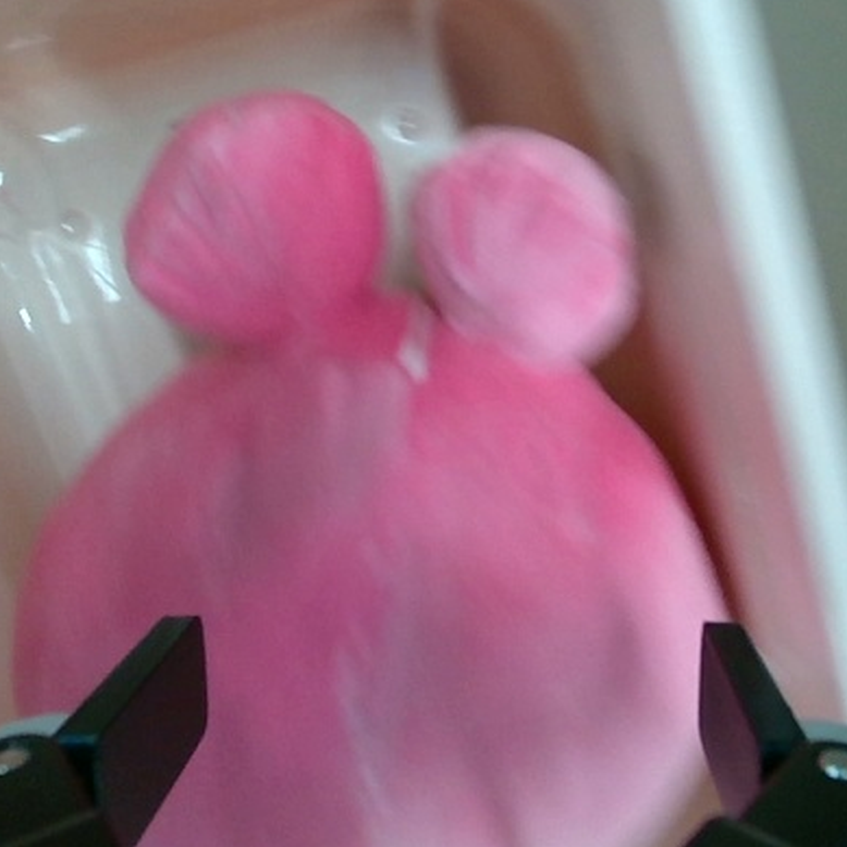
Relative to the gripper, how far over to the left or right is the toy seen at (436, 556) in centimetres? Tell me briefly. Probably 0.7 cm left.
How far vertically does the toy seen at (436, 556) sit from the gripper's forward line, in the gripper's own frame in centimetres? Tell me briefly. Should be 0.8 cm up.
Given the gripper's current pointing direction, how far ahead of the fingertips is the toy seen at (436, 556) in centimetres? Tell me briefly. Around 2.6 cm to go.
